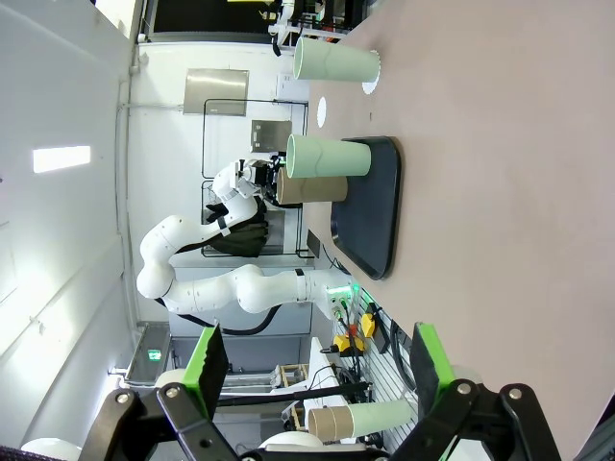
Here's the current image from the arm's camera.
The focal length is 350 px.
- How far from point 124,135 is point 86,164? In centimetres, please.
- 109.1 cm
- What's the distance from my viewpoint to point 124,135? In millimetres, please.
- 3719 mm
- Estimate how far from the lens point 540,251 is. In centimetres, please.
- 28.1 cm
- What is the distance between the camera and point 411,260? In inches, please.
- 20.8 in
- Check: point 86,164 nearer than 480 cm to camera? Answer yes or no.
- yes
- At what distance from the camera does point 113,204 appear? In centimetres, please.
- 365.6 cm
